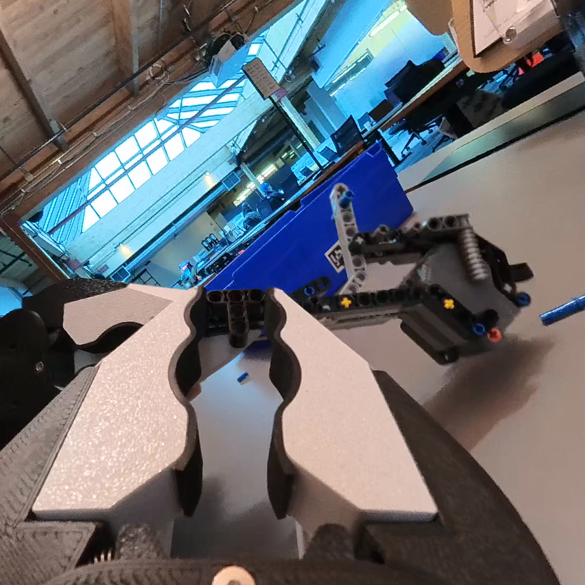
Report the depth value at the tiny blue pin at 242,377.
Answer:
43.1cm.
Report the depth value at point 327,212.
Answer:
47.9cm.
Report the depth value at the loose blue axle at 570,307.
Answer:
20.4cm.
